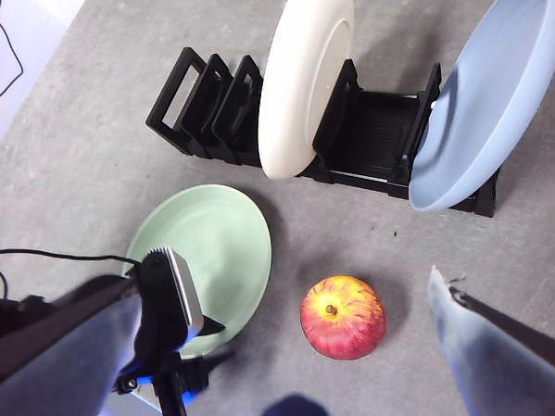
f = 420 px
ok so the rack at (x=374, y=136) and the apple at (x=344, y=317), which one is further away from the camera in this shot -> That would be the rack.
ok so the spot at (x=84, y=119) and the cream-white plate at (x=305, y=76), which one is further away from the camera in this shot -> That would be the spot at (x=84, y=119).
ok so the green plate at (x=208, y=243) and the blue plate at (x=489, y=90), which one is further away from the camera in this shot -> That would be the green plate.
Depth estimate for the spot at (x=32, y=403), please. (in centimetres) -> Looks like 7.9 cm.
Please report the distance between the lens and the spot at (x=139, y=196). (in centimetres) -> Around 59.9 cm.
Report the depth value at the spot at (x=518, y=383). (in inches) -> I'd say 3.4 in.
